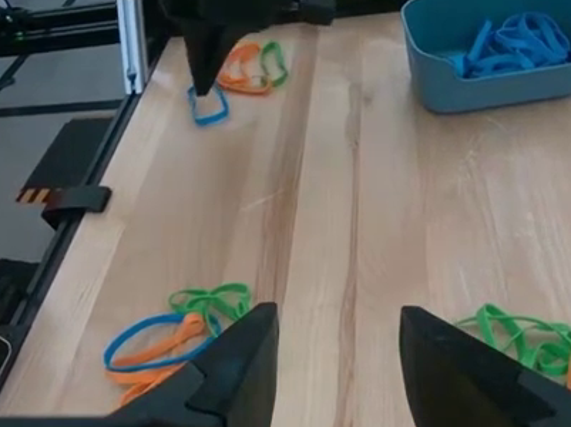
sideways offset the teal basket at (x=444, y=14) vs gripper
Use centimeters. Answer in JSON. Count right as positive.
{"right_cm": 11.8}
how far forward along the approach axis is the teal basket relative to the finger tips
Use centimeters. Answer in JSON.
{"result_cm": 35.6}
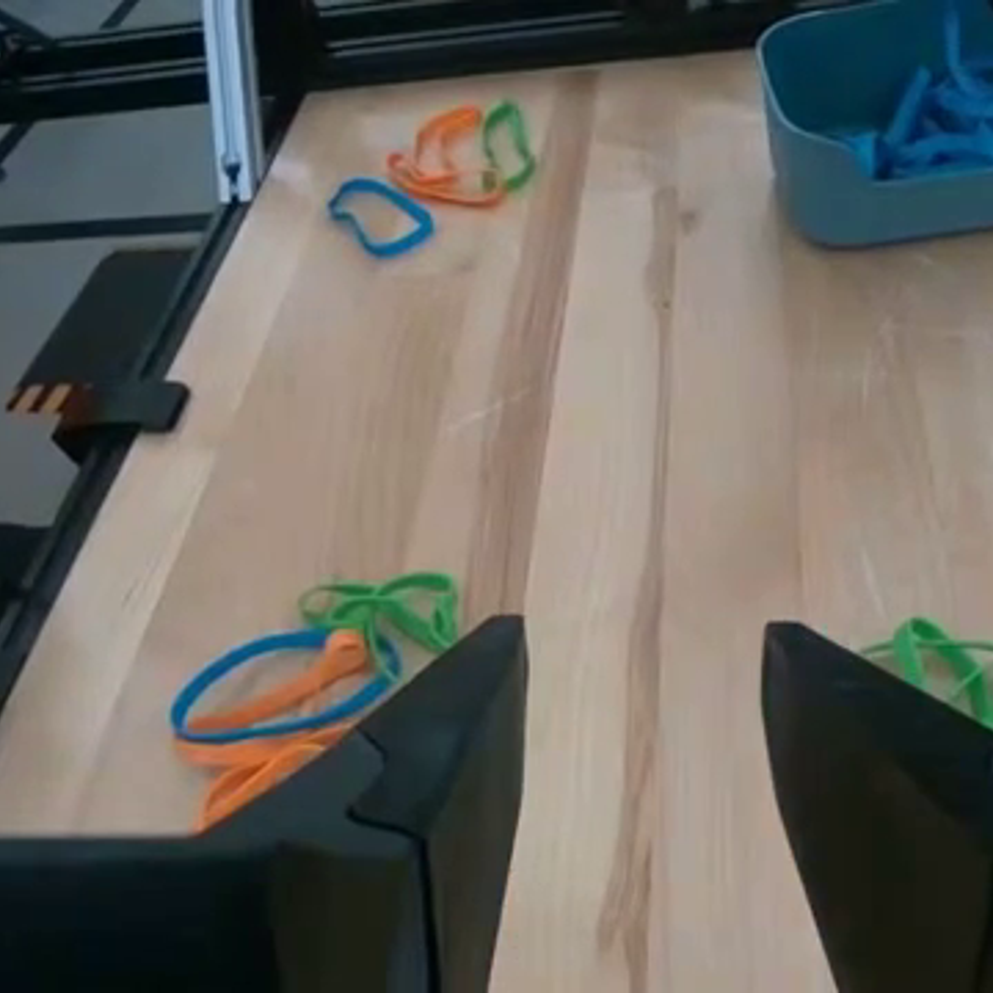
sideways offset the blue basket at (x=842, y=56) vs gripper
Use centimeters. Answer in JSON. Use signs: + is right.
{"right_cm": 11.5}
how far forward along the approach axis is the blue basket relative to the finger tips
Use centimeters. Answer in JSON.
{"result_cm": 35.6}
